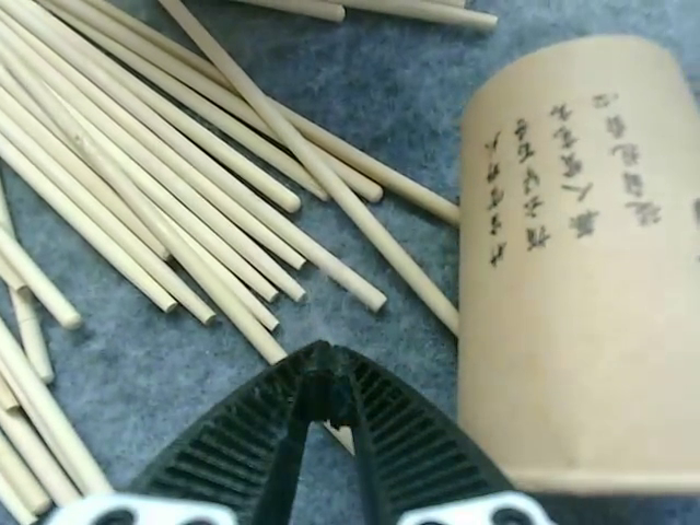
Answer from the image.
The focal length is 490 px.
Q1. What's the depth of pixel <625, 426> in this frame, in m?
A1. approximately 0.075 m

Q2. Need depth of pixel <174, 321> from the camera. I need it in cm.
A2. approximately 15.1 cm

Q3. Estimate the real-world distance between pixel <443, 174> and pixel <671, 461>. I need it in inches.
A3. approximately 4.1 in

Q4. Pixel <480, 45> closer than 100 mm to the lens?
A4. no

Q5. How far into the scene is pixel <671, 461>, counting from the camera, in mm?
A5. approximately 72 mm

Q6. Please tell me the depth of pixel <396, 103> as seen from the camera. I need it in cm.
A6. approximately 16.2 cm

